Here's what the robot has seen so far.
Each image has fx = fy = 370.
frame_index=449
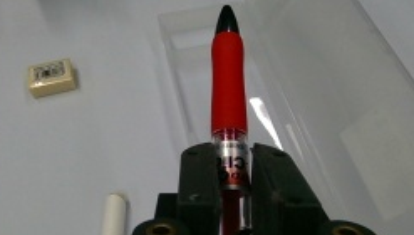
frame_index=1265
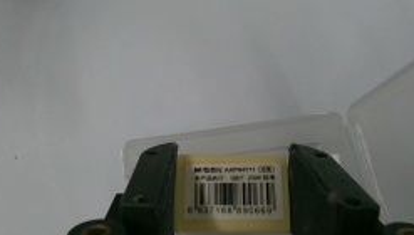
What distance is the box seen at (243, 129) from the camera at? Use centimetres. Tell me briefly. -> About 14.1 cm.
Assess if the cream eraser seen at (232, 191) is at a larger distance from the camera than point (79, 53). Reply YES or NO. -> NO
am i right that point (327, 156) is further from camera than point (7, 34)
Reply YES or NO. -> NO
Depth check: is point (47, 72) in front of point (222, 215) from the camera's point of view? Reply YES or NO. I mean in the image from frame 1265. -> NO
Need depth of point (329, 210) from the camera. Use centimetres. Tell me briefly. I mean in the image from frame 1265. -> It's about 6.7 cm away.
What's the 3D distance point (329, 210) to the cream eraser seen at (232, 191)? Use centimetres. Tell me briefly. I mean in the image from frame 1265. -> Around 2.6 cm.
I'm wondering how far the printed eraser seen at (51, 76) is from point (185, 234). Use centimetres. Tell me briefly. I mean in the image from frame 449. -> 23.9 cm
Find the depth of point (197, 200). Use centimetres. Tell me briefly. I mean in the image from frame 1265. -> Looks like 8.7 cm.
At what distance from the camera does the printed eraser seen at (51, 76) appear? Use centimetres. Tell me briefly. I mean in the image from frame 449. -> Close to 27.0 cm.
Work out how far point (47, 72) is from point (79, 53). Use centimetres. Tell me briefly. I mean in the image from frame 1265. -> It's about 1.6 cm.
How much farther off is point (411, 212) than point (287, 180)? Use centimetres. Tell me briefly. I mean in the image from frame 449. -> About 9.0 cm further away.
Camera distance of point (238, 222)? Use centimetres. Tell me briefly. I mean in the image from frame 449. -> I'd say 8.8 cm.
